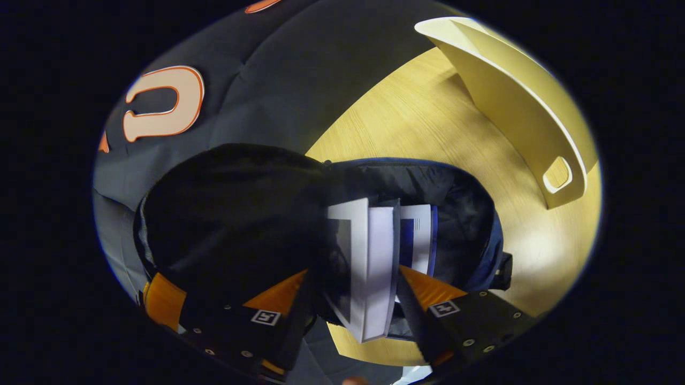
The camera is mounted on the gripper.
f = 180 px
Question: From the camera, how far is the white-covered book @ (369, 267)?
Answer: 11.1 cm.

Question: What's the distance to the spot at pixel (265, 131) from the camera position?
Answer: 41.1 cm.

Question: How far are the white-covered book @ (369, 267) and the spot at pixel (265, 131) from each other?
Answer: 46.6 cm.

